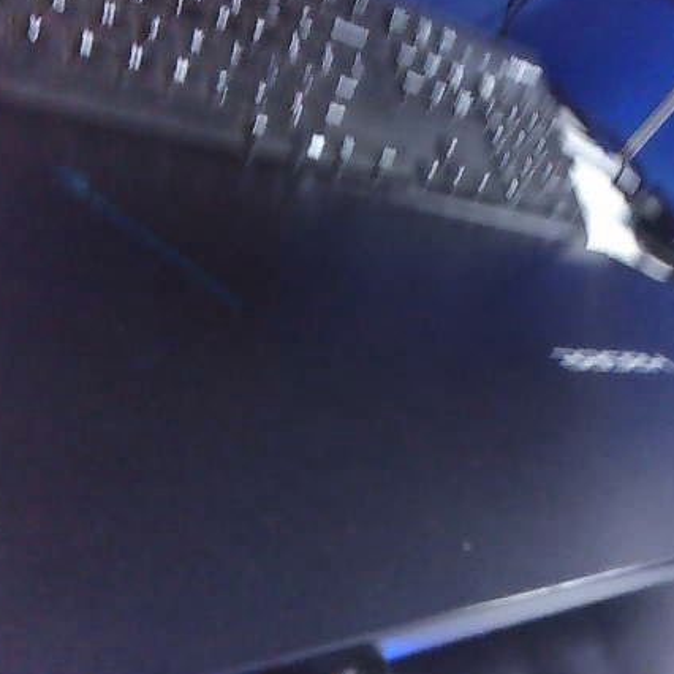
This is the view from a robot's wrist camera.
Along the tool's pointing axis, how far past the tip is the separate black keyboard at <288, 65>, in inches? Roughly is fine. 12 in
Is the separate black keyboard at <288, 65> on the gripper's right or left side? Left
